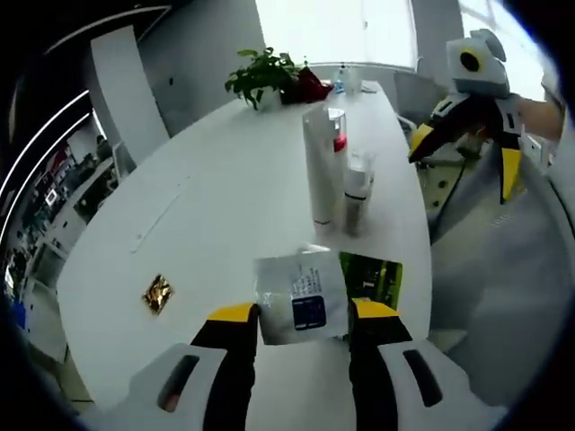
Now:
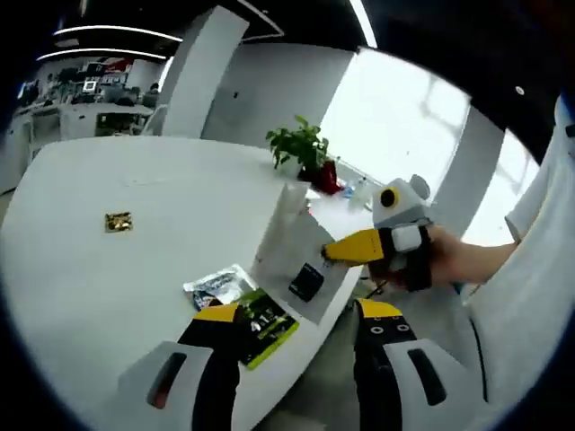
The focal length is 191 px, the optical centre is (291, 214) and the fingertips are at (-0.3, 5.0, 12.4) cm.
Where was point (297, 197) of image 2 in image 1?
[320, 124]
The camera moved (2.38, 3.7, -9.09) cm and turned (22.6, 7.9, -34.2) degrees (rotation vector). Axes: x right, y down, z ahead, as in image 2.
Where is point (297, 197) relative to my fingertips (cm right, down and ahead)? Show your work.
In image 1: (320, 124)
Lens distortion: small
Corrected for the turn = (320, 124) rotated by (-22.6, -7.9, 34.2) degrees = (314, 223)
Shift in y = 223 − 197 = 26 px
Pixels from centre = 223 − 214 = 9 px
Depth = (focal length × move down − pixels from centre × move ahead) / shift = (191 × 3.7 − 9 × (-9.09)) / 26 = (706.7 − (-81.81)) / 26 = 788.51 / 26 = 30.3 cm
Right of the camera ≈ 1.0 cm
Down from the camera ≈ -2.9 cm
Offset = (right, down, depth) − fingertips = (1.0, -2.9, 30.3) − (-0.3, 5.0, 12.4) = (1.3, -7.9, 17.9) cm
Between the fingers? no
